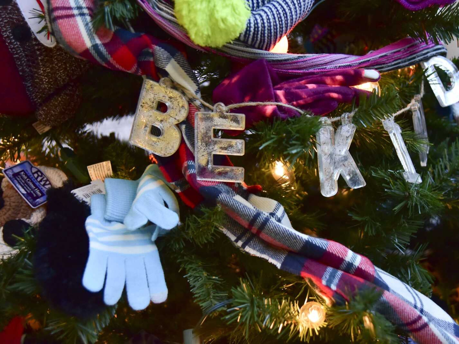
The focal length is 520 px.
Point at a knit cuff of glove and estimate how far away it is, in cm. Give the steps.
Pixel: (119, 198)
Edges: (113, 220), (124, 179)
Size in the image = √((124 - 113)² + (220 - 179)²) = 42 px
Physical size ≈ 5.7 cm
Distance = focal length · physical size / size in the image = 520 · 5.7 / 42 = 70.6 cm
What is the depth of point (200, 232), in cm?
65.5
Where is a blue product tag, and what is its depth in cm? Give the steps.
Pixel: (29, 182)
Edges: (14, 165), (46, 202)
Size in the image = √((46 - 14)² + (202 - 165)²) = 49 px
Physical size ≈ 7.1 cm
Distance = focal length · physical size / size in the image = 520 · 7.1 / 49 = 75.3 cm
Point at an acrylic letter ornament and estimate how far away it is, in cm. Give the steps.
Pixel: (336, 157)
Edges: (327, 118), (337, 191)
Size in the image = √((337 - 327)² + (191 - 118)²) = 74 px
Physical size ≈ 9.8 cm
Distance = focal length · physical size / size in the image = 520 · 9.8 / 74 = 68.9 cm
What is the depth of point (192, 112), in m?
0.67
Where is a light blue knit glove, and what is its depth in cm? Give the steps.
Pixel: (122, 260)
Edges: (91, 196), (148, 303)
Size in the image = √((148 - 91)² + (303 - 196)²) = 121 px
Physical size ≈ 15.0 cm
Distance = focal length · physical size / size in the image = 520 · 15.0 / 121 = 64.5 cm
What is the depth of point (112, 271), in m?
0.62
